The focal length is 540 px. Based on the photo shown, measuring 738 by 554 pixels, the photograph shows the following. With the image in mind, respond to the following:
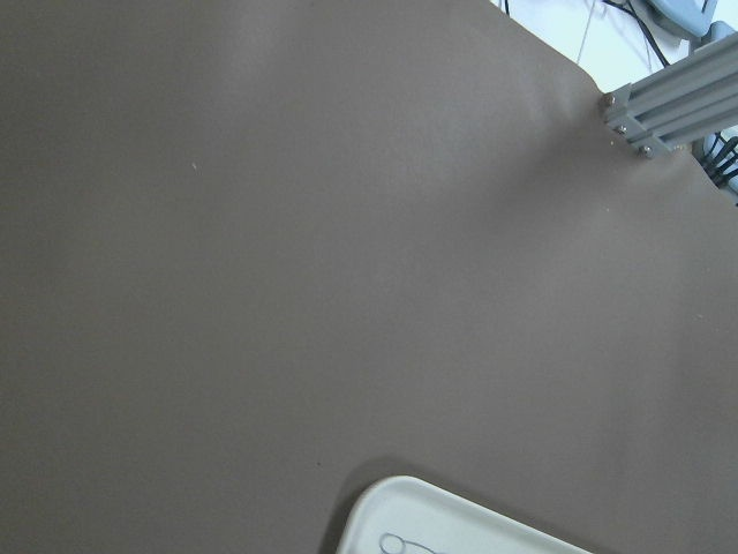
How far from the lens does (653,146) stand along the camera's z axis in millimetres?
473

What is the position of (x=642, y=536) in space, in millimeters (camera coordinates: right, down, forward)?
(219, 205, 428)

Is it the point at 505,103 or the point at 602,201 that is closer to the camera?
the point at 505,103

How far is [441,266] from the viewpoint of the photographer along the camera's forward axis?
377 mm

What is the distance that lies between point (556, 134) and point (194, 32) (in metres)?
0.29

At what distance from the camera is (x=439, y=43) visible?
40.1cm

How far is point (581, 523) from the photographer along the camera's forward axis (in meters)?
0.40

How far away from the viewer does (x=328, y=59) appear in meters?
0.36

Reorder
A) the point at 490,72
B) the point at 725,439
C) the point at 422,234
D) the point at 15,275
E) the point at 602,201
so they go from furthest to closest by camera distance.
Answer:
the point at 725,439, the point at 602,201, the point at 490,72, the point at 422,234, the point at 15,275

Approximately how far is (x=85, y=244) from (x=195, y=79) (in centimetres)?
11.5

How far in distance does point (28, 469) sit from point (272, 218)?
0.589 feet

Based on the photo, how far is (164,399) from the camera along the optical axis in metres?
0.29

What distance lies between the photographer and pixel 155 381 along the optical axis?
28.5cm

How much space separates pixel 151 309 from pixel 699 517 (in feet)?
1.56

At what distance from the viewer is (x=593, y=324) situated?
0.43 metres

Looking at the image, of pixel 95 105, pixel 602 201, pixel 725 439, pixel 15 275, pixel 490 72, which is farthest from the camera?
pixel 725 439

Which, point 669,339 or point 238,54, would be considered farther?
point 669,339

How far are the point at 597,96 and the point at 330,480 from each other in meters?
0.39

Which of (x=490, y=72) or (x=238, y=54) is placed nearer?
(x=238, y=54)

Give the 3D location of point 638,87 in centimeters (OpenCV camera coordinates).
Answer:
(22.1, -15.9, 44.1)

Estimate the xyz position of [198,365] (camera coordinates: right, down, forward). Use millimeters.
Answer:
(-94, 47, 296)

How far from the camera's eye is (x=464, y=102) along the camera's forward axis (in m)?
0.41

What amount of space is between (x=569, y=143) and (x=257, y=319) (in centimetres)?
30.3
